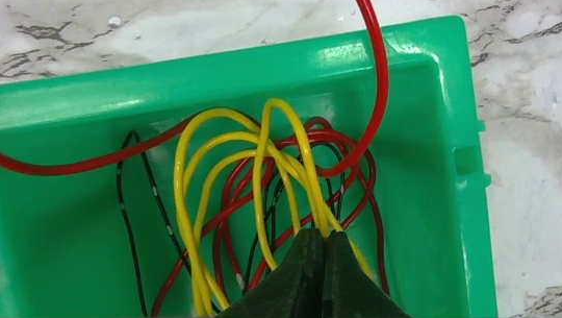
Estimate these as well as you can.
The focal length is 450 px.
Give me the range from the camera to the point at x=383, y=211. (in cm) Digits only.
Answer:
17.6
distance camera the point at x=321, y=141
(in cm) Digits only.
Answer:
17.3
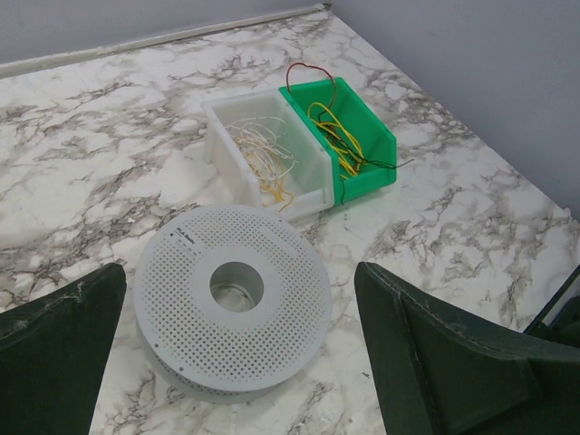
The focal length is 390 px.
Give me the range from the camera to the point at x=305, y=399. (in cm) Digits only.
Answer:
41.2
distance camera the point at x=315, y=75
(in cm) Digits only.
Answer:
74.7
